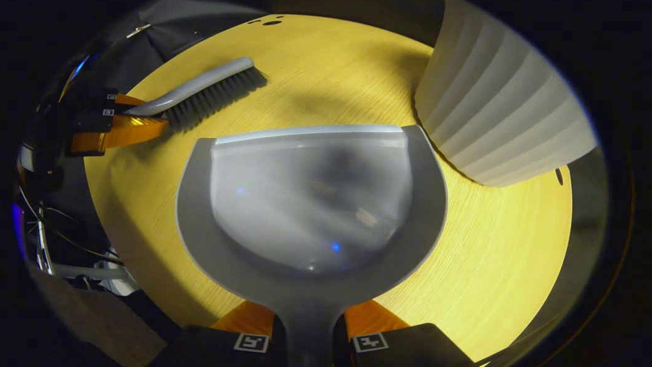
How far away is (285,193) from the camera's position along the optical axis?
160 millimetres

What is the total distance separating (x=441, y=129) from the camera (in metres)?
0.181

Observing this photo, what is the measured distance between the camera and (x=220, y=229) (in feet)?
0.472

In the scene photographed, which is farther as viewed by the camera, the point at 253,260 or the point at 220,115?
the point at 220,115

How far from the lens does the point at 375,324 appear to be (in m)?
0.074

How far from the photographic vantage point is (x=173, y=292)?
14.1cm

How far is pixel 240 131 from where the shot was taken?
0.206 m

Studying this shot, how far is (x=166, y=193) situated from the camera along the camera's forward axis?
0.582 feet

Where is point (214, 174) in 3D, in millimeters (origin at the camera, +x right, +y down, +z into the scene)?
(-101, -11, 159)

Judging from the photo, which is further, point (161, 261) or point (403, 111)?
point (403, 111)

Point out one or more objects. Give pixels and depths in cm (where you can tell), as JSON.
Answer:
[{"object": "desktop", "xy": [504, 250]}, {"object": "grey dustpan", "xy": [311, 207], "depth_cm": 15.8}, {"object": "broom", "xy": [199, 92], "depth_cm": 18.9}, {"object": "bin", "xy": [497, 120]}]

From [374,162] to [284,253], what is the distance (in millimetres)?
113

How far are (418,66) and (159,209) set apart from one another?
1.545 ft

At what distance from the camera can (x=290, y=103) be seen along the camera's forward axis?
0.222 metres

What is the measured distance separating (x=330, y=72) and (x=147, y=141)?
294mm

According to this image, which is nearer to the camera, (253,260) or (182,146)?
(253,260)

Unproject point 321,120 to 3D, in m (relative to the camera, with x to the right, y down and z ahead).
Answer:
(-0.004, -0.082, 0.217)

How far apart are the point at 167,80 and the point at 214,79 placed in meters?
0.227
